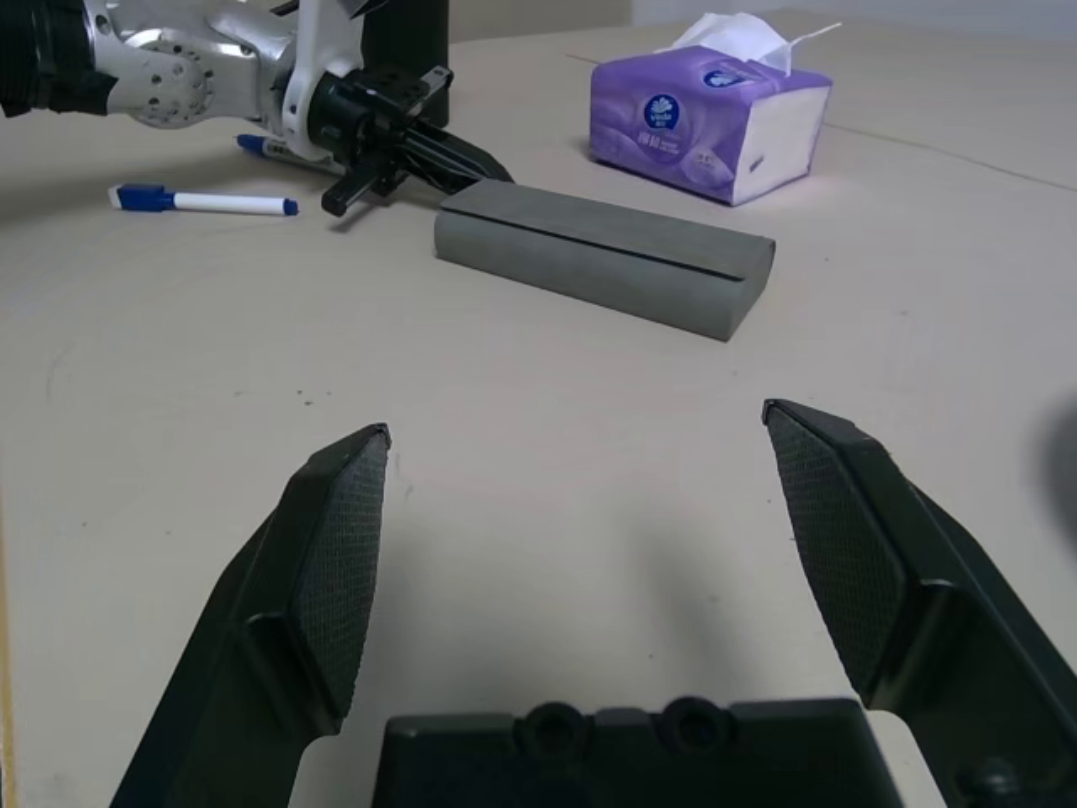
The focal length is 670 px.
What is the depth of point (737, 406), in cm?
24.0
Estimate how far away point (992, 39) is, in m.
0.90
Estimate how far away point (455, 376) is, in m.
0.25
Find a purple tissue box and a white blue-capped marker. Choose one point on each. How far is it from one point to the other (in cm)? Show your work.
Purple tissue box: at (704, 122), depth ~ 38.6 cm
White blue-capped marker: at (128, 197), depth ~ 37.9 cm
Gap in the image plane ~ 33.7 cm
Depth gap = 38.6 - 37.9 = 0.7 cm
Straight-line distance = sqrt(gap in the image plane**2 + depth gap**2) = sqrt(33.7**2 + 0.7**2) = 33.7 cm
